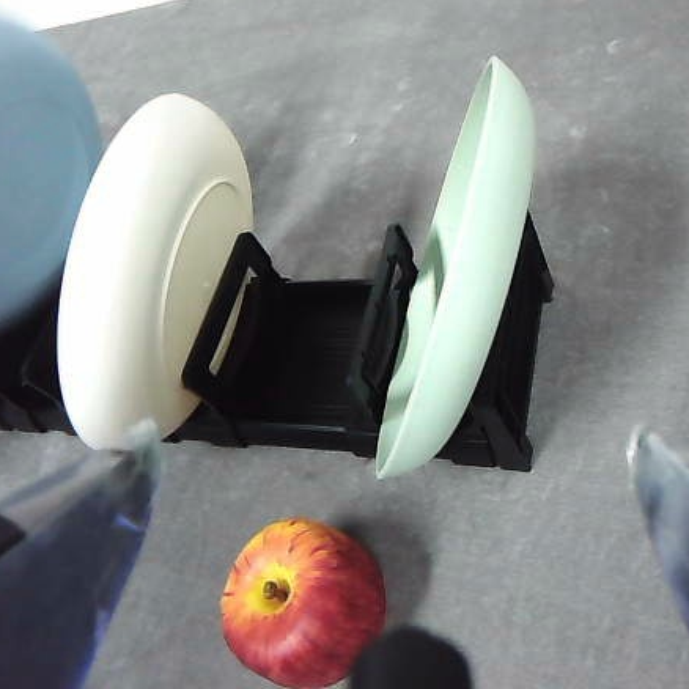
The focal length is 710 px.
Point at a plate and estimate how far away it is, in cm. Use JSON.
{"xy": [469, 257], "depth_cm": 24.6}
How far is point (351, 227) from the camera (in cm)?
53.1
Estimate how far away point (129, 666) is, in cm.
39.4
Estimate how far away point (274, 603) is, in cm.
31.2
